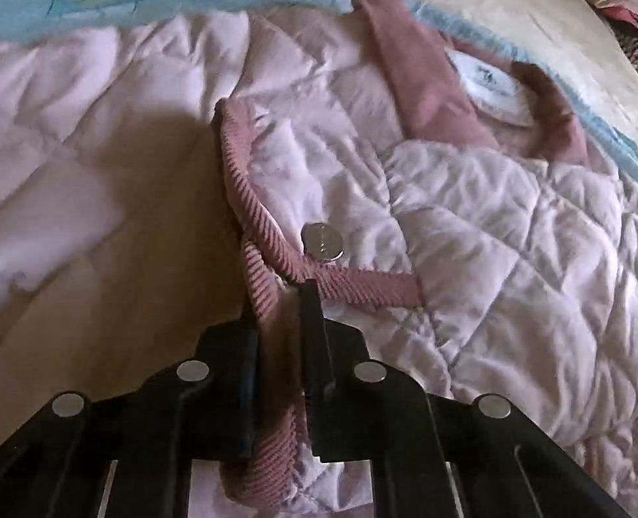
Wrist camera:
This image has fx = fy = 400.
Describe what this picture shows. A black two-jawed gripper is at the ribbed front edge of a pale pink quilted jacket that is laid out on top of light blue and cream fabric.
What's the depth of the pale pink quilted jacket at (509, 226) in this frame? Answer in centimeters. Roughly is fine. around 17 centimetres
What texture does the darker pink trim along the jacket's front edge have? The trim has a ribbed texture of fine raised lines.
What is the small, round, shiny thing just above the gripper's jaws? It is a metal snap button.
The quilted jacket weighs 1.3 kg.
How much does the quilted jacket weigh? The quilted jacket weighs 1.3 kg.
Looking at this photo, would you say the metal snap button at (322, 241) is nearer to the camera than the darker pink collar at (424, 89)? Yes or no? yes
